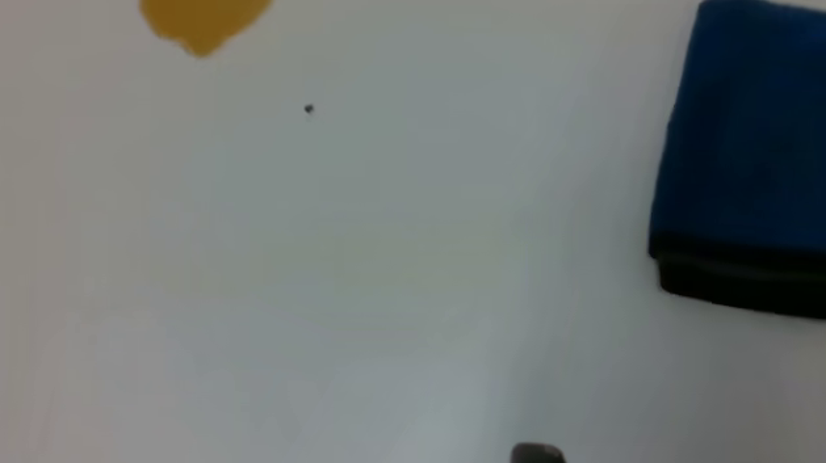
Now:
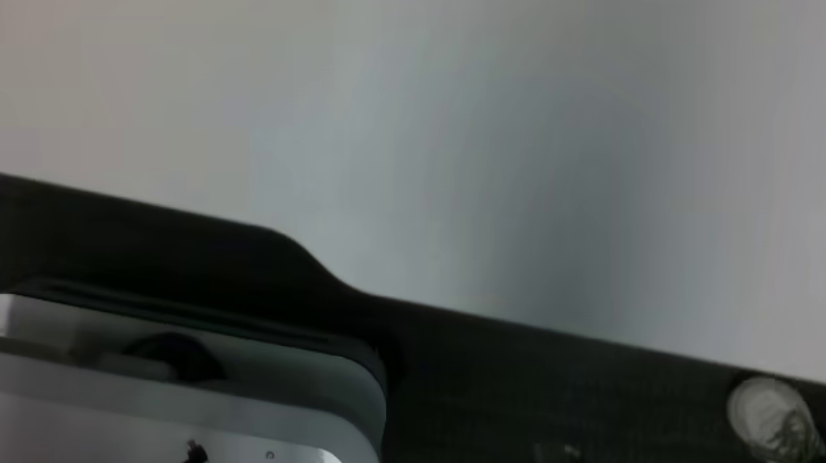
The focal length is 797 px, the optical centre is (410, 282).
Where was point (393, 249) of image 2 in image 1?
out of view
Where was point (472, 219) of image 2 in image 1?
out of view
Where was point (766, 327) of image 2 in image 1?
out of view
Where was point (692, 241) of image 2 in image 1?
out of view
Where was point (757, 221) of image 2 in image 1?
out of view
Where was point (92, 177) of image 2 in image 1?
out of view
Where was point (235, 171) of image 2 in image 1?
out of view
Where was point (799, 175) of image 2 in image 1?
out of view
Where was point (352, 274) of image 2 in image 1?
out of view
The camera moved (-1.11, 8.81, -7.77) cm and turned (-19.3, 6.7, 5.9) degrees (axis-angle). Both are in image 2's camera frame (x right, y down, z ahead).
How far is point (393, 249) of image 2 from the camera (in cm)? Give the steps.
Same point in image 1: out of view, so can't triangulate
Estimated depth ≈ 43.4 cm
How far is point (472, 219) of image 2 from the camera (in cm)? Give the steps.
Same point in image 1: out of view, so can't triangulate
Estimated depth ≈ 43.0 cm
